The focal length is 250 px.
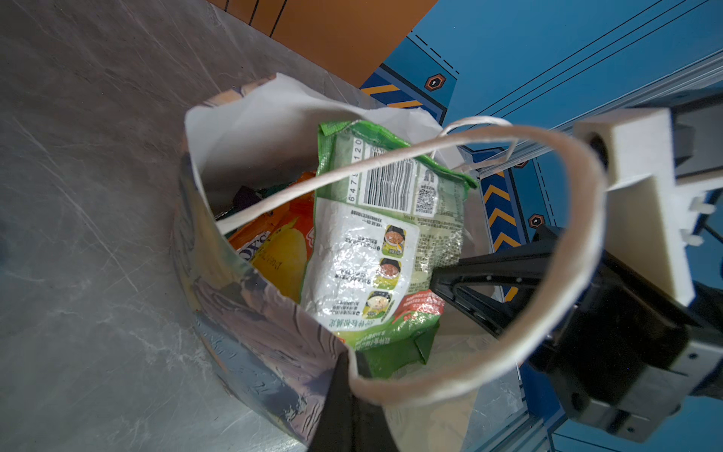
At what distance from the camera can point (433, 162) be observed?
0.150 m

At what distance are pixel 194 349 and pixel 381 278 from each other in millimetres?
253

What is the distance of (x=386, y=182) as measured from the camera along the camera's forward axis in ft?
0.451

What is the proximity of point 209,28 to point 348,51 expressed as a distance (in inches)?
9.25

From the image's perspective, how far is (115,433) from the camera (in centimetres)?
22.7

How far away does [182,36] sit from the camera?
355mm

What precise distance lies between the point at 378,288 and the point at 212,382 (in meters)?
0.255

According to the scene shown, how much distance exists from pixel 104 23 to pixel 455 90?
2.042ft

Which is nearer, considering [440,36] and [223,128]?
[223,128]

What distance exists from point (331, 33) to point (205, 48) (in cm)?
21.1

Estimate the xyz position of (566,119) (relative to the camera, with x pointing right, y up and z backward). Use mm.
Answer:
(625, 281, -746)

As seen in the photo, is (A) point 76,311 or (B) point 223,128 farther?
(A) point 76,311

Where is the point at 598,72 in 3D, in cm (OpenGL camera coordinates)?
(57.5, 32.8, -59.4)

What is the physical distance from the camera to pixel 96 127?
27.3cm

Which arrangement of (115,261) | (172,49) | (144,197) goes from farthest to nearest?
1. (172,49)
2. (144,197)
3. (115,261)

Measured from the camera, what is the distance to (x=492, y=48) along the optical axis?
1.662 feet

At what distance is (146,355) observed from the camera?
0.252m

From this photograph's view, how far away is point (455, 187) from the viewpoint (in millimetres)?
163

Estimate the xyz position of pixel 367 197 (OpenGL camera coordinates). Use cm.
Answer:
(0.7, 1.2, -13.2)

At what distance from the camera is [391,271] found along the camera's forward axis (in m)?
0.144

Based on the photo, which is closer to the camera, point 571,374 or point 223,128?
point 223,128

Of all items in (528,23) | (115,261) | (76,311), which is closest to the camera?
(76,311)

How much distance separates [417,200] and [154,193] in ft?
0.984
